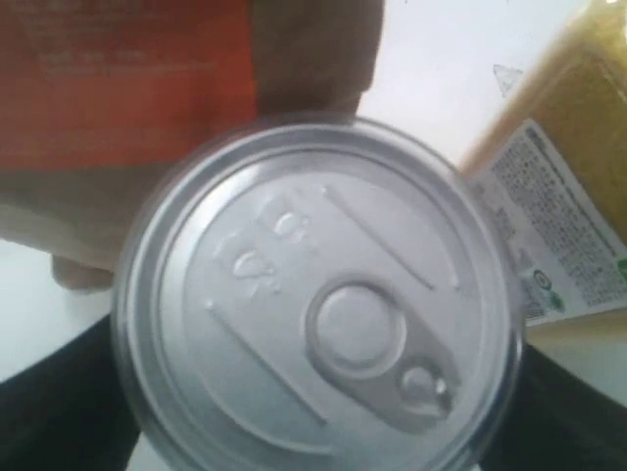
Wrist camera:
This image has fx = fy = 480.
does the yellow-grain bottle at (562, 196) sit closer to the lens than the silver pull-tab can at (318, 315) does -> No.
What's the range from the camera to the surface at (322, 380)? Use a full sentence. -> The distance between the camera and the surface at (322, 380) comes out to 77 mm.
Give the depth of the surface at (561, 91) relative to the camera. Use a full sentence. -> In camera coordinates, the surface at (561, 91) has a depth of 123 mm.
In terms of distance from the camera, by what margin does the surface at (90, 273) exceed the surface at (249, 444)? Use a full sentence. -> Subtracting the depth of the surface at (249, 444) from that of the surface at (90, 273) gives 131 mm.
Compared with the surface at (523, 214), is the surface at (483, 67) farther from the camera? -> Yes.
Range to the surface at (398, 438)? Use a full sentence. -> Seen from the camera, the surface at (398, 438) lies at a depth of 76 mm.
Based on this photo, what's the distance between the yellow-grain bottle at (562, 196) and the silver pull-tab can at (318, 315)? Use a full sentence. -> The 3D distance between the yellow-grain bottle at (562, 196) and the silver pull-tab can at (318, 315) comes to 95 mm.
